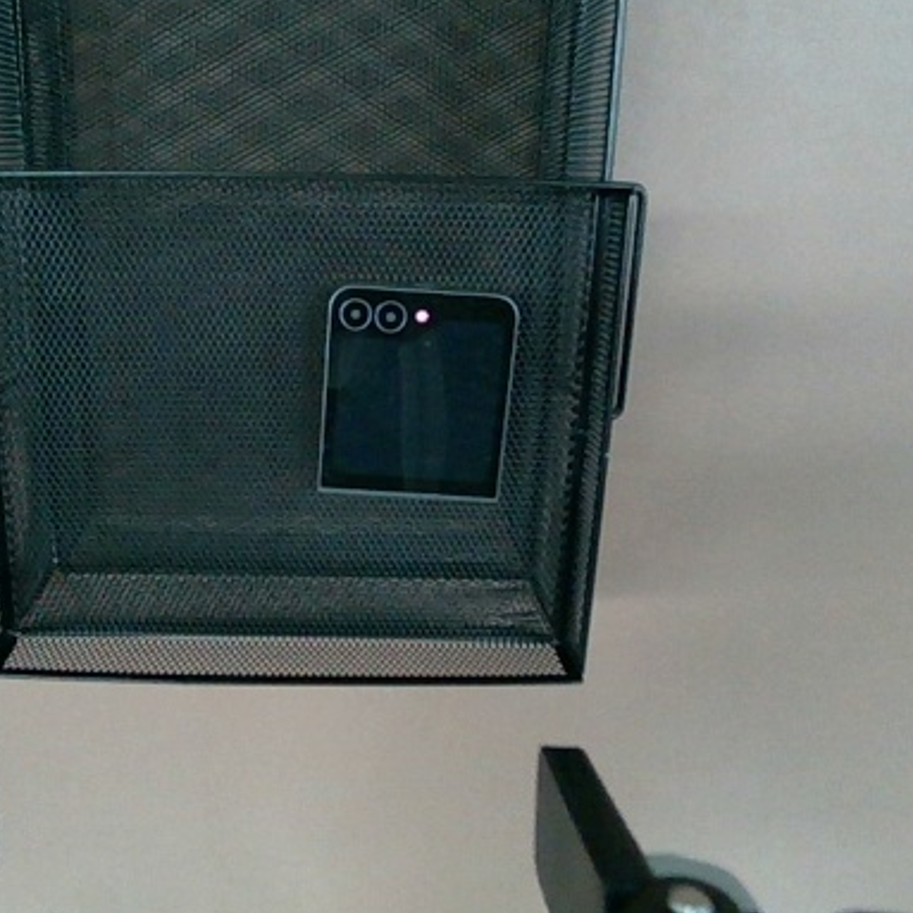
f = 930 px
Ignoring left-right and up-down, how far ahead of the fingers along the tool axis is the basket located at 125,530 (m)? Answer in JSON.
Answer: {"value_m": 0.339}
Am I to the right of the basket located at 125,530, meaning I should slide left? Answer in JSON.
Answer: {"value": true}
